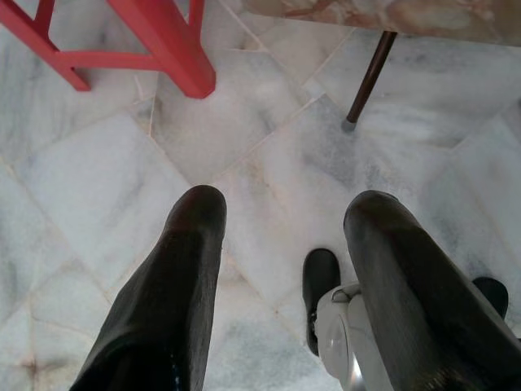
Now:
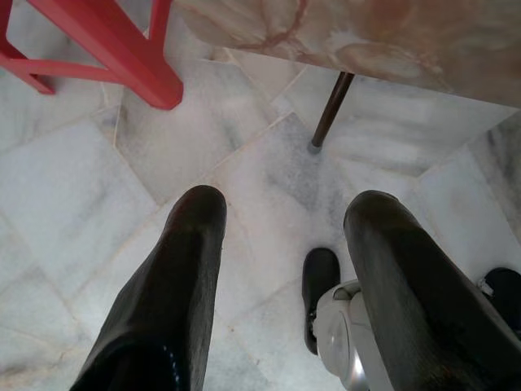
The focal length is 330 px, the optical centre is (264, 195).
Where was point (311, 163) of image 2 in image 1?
[346, 140]
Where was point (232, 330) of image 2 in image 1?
[276, 312]
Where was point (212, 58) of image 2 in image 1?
[242, 47]
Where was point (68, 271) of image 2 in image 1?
[107, 262]
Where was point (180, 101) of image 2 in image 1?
[213, 89]
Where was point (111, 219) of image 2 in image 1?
[149, 207]
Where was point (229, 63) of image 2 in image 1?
[259, 50]
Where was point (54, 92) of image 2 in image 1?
[90, 88]
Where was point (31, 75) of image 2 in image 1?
[72, 69]
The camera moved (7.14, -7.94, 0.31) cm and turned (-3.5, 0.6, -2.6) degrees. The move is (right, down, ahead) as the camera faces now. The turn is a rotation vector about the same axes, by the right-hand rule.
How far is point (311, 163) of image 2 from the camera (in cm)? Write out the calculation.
Same point in image 1: (346, 140)
Lens distortion: small
With the camera's turn undone = (346, 140) rotated by (3.5, -0.6, 2.6) degrees = (346, 123)
Shift in y = 123 − 163 = -40 px
Pixels from centre = 123 − 195 = -72 px
Depth = (focal length × move down − pixels from centre × move ahead) ÷ shift = (330 × (-7.94) − (-72) × 0.31) ÷ (-40) = (-2620.2 − (-22.32)) ÷ (-40) = -2597.88 ÷ (-40) = 64.9 cm
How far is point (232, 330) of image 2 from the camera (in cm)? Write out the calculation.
Same point in image 1: (276, 312)
Lens distortion: small
With the camera's turn undone = (276, 312) rotated by (3.5, -0.6, 2.6) degrees = (268, 290)
Shift in y = 290 − 330 = -40 px
Pixels from centre = 290 − 195 = 95 px
Depth = (focal length × move down − pixels from centre × move ahead) ÷ shift = (330 × (-7.94) − 95 × 0.31) ÷ (-40) = (-2620.2 − 29.45) ÷ (-40) = -2649.65 ÷ (-40) = 66.2 cm
